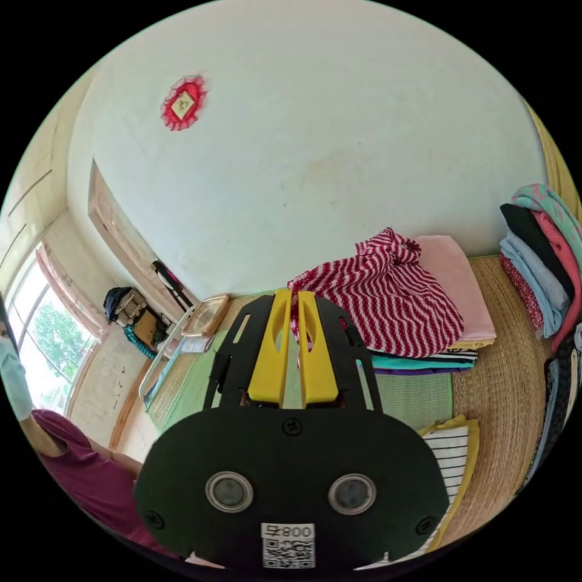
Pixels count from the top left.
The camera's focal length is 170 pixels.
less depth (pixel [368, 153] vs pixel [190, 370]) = pixel [368, 153]
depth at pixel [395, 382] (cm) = 32.4
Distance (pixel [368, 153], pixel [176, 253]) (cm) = 107.6
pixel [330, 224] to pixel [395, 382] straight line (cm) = 52.9
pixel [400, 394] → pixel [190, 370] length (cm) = 84.4
